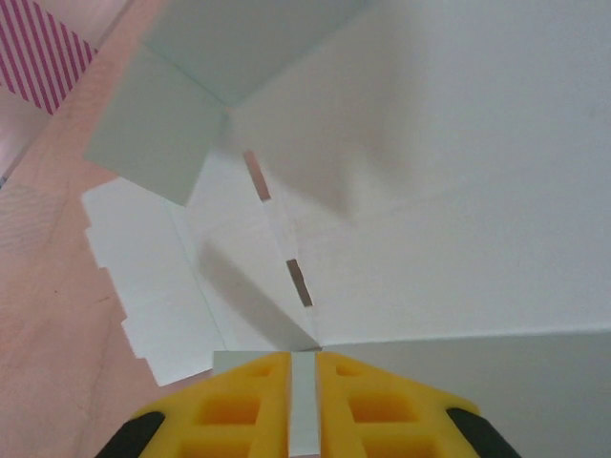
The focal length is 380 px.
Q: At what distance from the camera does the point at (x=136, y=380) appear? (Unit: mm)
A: That's 199 millimeters.
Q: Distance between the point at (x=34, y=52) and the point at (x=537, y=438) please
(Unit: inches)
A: Roughly 19.5 inches in a straight line.
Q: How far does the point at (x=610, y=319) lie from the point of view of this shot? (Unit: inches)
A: Roughly 4.3 inches.
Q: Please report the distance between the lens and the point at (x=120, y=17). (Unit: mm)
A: The point at (x=120, y=17) sits about 405 millimeters away.
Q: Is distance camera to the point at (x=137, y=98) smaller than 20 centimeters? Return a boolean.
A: True
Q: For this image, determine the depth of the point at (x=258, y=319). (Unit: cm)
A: Roughly 16.5 centimeters from the viewpoint.
